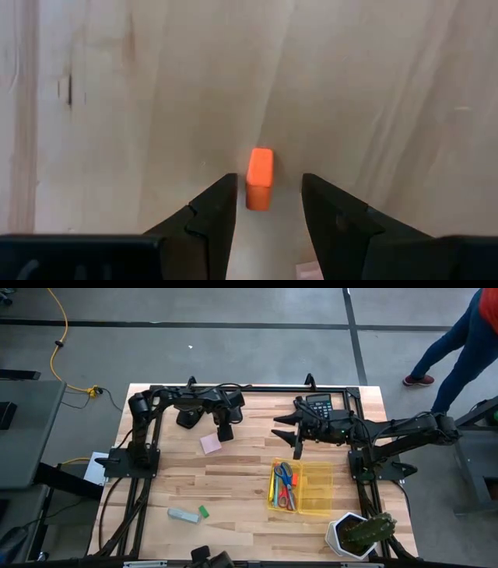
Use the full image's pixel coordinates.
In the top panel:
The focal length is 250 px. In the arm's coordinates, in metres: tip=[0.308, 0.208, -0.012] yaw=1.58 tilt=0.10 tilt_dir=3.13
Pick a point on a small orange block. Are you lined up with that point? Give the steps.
Small orange block: at (259, 178)
Spot straight below the gripper: (274, 185)
Gap right in the image ~ -0.007 m
Gap up in the image ~ 0.007 m
Image right, in the arm's axes = (cos(yaw), sin(yaw)) = (cos(1.58), sin(1.58)) = (-0.009, 1.000)
Image up, in the arm's axes = (-sin(yaw), cos(yaw)) = (-1.000, -0.009)
Move = gap right * image right + gap up * image up = -0.007 * (-0.009, 1.000) + 0.007 * (-1.000, -0.009) = (-0.007, -0.007) m
Goal = tip + move = (0.308, 0.208) + (-0.007, -0.007) = (0.301, 0.201) m
Distance to move = sqrt((-0.007)**2 + (-0.007)**2) = 0.010 m
Lined up (within 0.02 m)? 0.010 < 0.02, so yes
